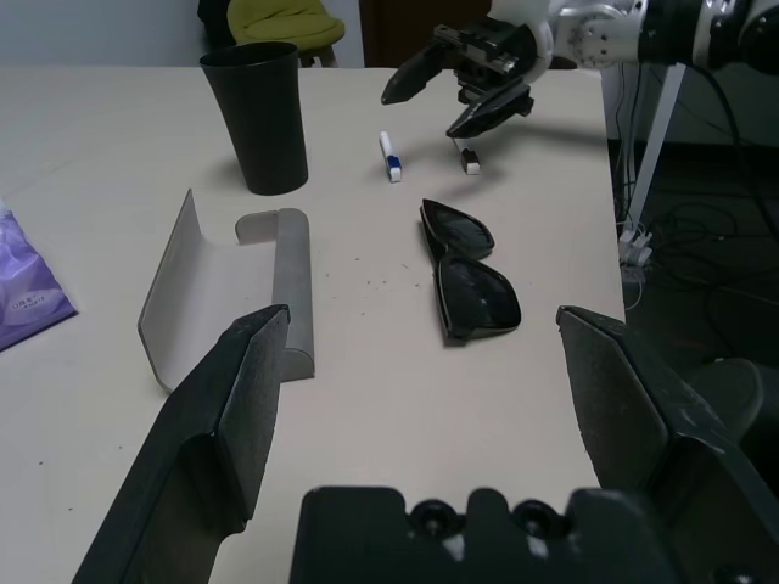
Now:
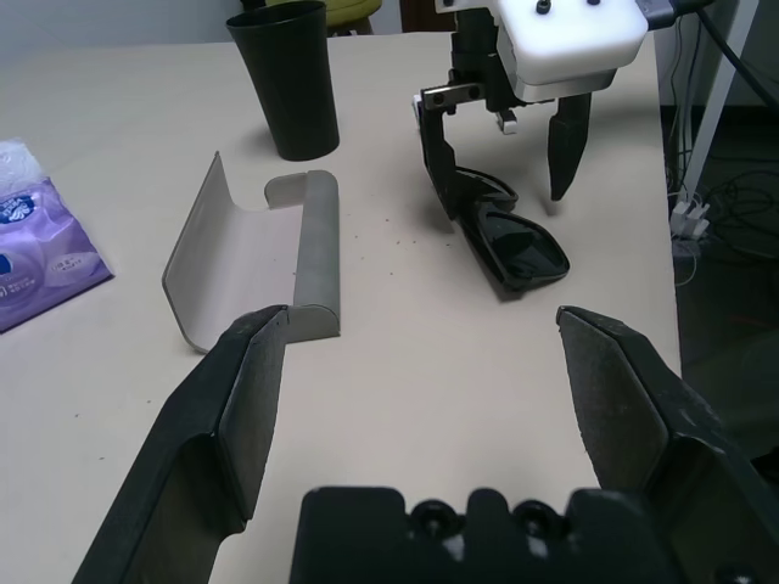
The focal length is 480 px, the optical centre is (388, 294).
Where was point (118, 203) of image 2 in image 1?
[81, 234]
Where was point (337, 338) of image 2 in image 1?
[312, 380]
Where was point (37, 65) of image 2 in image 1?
out of view
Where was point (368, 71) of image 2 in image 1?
[334, 105]
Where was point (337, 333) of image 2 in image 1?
[312, 375]
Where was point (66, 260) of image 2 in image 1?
[28, 298]
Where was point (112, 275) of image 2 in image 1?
[76, 311]
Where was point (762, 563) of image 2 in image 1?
on the gripper
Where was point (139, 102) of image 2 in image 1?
[100, 127]
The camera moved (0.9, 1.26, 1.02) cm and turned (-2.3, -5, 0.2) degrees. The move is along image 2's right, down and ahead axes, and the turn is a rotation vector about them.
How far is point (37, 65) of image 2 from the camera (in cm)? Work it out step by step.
Same point in image 1: out of view, so can't triangulate
Depth ≈ 95.1 cm
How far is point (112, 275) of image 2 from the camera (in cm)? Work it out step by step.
Same point in image 1: (76, 311)
Lens distortion: small
With the camera's turn undone = (76, 311) rotated by (2.3, 5, -0.2) degrees = (133, 292)
Disparity in x = 133 − 112 = 21 px
Pixels from centre = 133 − 388 = -255 px
Depth = (focal length × move right − pixels from centre × move ahead) / disparity = (480 × 0.9 − (-255) × 1.02) / 21 = (432 − (-260.1)) / 21 = 692.1 / 21 = 33.0 cm
